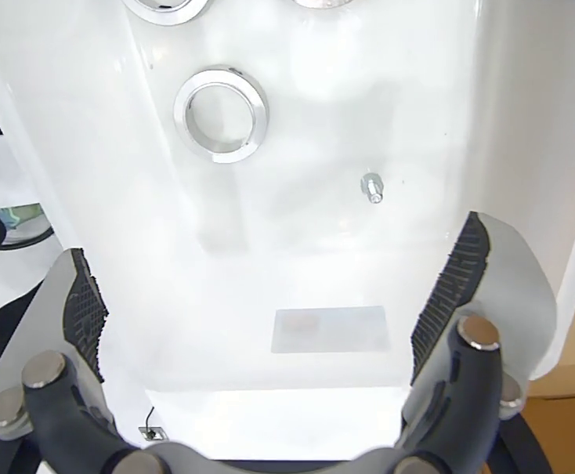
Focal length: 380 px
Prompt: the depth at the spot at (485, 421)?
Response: Depth: 6.9 cm.

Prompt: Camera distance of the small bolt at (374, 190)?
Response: Estimated at 21.1 cm.

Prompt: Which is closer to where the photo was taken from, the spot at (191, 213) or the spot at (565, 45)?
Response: The closer one is the spot at (565, 45).

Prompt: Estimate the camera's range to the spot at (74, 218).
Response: Approximately 25.2 cm.

